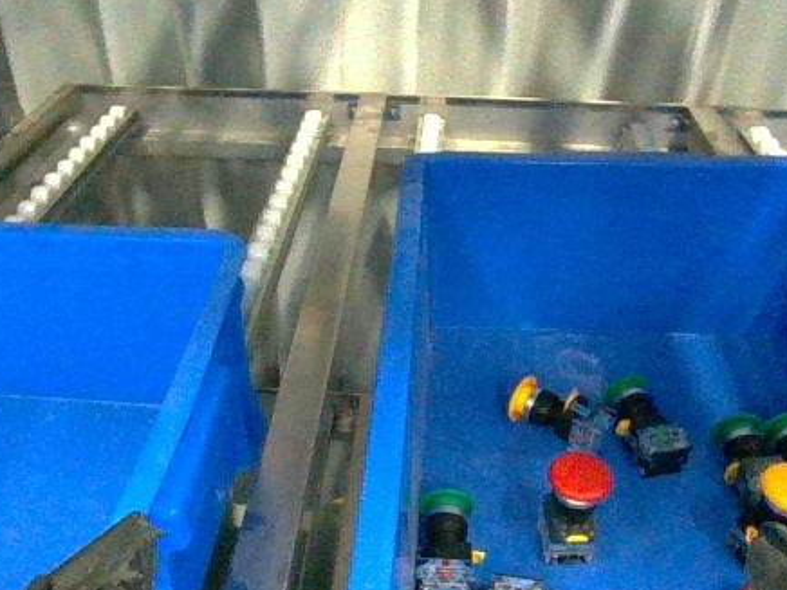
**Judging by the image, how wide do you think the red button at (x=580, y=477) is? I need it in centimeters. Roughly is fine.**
Just about 4 centimetres.

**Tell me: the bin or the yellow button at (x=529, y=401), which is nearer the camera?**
The bin is nearer.

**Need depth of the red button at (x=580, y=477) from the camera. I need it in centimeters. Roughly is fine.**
The red button at (x=580, y=477) sits about 48 centimetres away.

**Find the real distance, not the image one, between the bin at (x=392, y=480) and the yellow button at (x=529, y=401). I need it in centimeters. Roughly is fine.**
Close to 28 centimetres.

